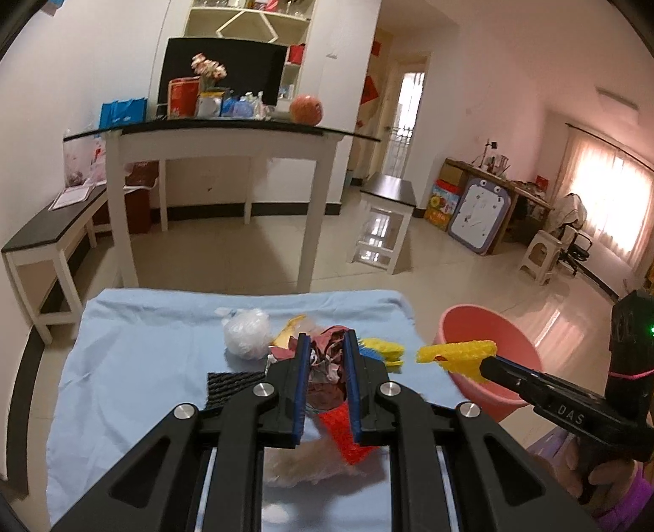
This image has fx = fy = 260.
### What distance separates the spot at <282, 311> from the camera, in cm? Just the number.
38.1

### How much further from the camera does the white plastic bag at pixel <247, 339> appear to be than the crumpled red wrapper at pixel <324, 371>, in cm? Just the number.
16.3

### Along the viewing direction, how far away is the blue-clothed table at pixel <135, 354>, in cm? Just the number.
25.1

### what depth is the spot at <421, 352> at
(Unit: cm) Just the number.
22.5

